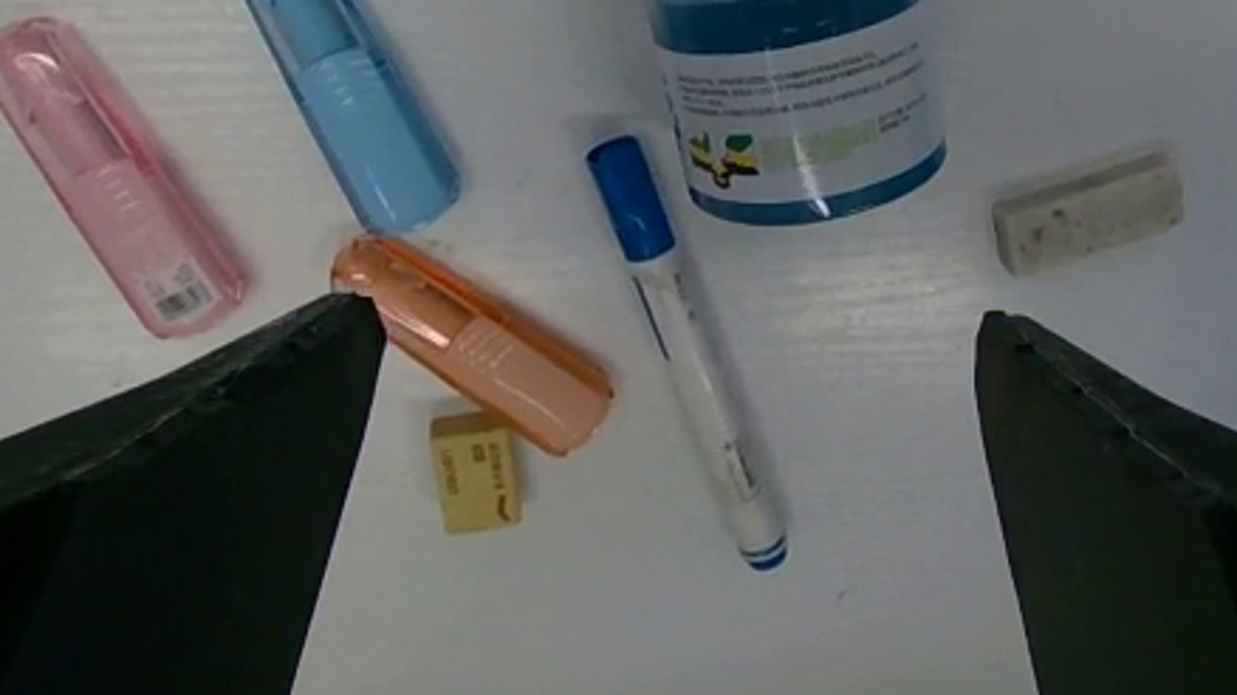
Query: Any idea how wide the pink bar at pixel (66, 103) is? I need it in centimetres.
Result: 2.6 centimetres.
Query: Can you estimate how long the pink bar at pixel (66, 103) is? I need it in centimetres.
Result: 8.4 centimetres.
